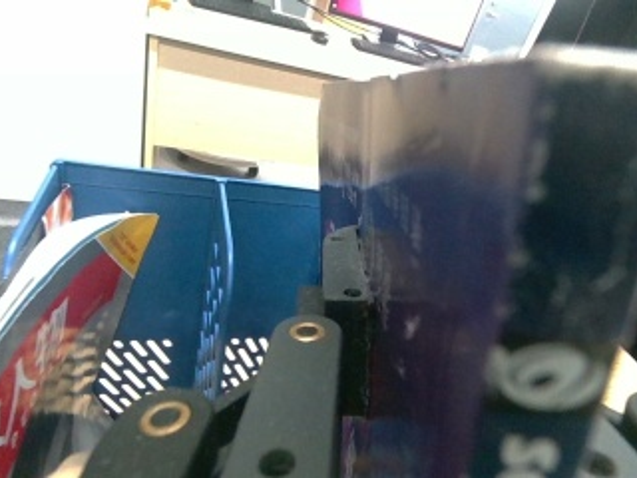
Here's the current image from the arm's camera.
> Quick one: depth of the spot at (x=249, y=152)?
Around 1.57 m.
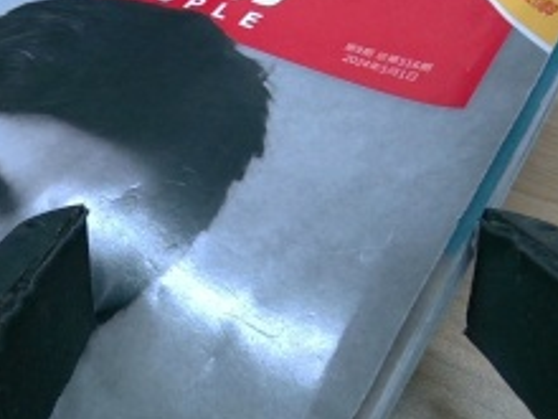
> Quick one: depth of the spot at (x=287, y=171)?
Around 0.11 m.
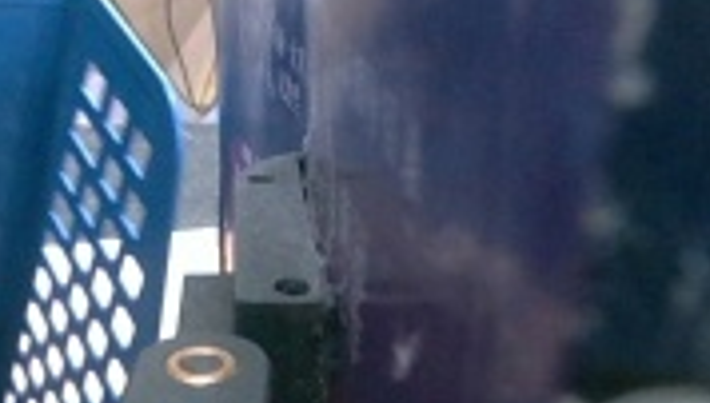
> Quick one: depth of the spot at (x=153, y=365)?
Around 0.07 m.
